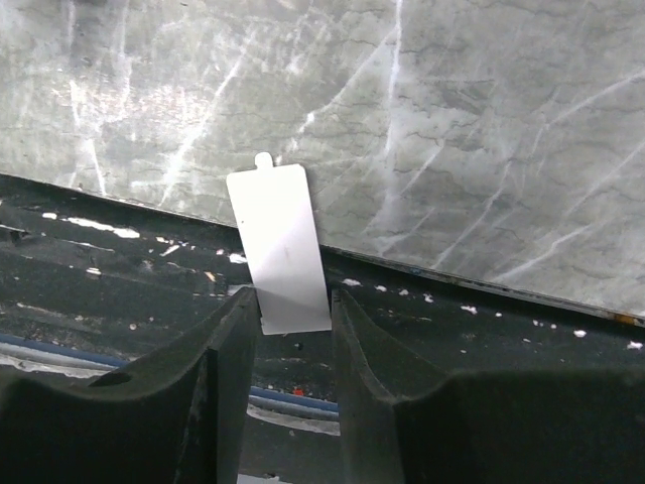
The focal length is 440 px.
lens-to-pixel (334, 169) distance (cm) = 13.0
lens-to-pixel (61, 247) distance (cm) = 14.7
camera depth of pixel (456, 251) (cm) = 14.2
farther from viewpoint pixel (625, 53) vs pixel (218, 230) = pixel (218, 230)
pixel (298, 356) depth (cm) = 16.7
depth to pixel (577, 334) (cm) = 15.5
